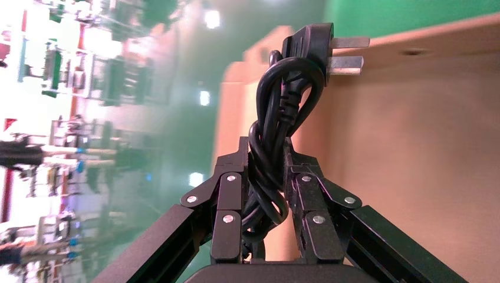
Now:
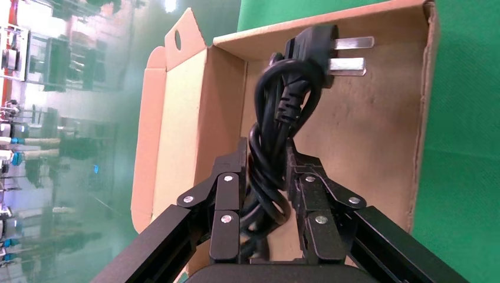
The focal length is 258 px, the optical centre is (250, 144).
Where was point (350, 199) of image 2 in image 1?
on the gripper
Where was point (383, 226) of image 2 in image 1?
on the gripper
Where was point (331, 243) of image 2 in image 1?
on the gripper
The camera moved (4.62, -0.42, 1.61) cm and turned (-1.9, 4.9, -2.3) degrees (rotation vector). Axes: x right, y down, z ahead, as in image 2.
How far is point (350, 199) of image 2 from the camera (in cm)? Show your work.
Same point in image 1: it moves with the camera, so can't triangulate
Depth by eye ≈ 11.1 cm
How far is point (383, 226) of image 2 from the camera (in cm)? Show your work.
Same point in image 1: it moves with the camera, so can't triangulate
Depth by eye ≈ 9.6 cm
